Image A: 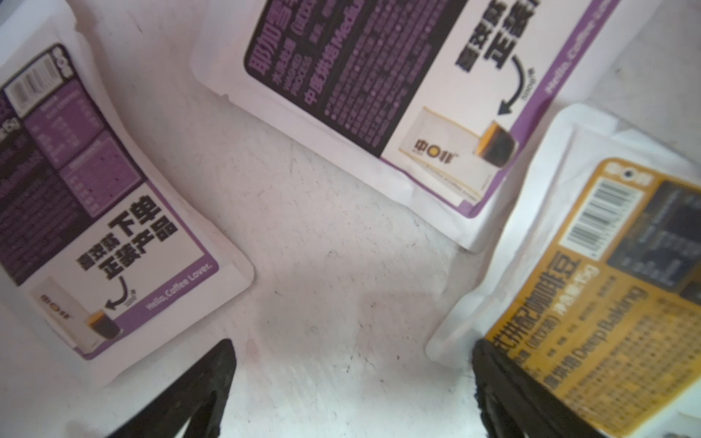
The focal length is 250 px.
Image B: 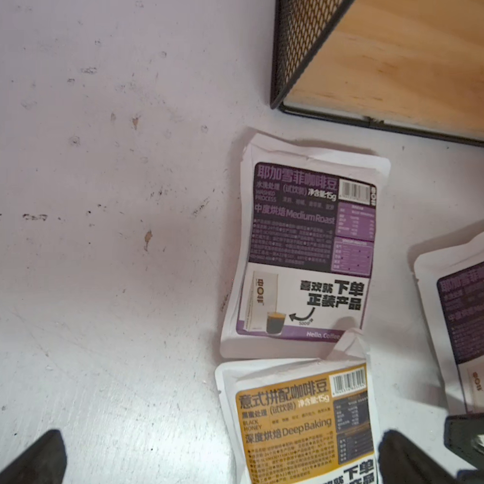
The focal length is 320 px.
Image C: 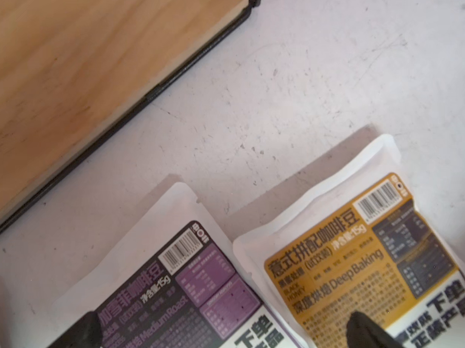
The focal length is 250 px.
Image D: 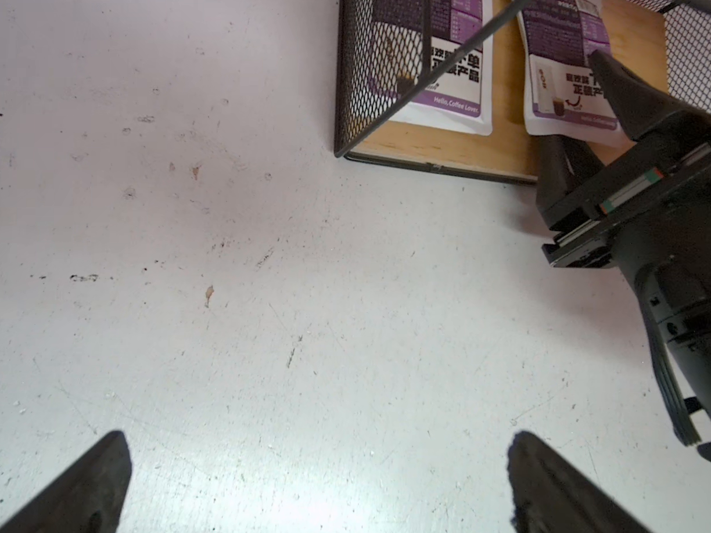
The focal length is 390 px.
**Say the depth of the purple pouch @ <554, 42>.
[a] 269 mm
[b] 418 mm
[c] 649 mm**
a

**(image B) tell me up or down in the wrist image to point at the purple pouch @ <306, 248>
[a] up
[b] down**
a

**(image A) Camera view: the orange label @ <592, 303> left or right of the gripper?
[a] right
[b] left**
a

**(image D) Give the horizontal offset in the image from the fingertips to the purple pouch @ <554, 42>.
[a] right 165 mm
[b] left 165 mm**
a

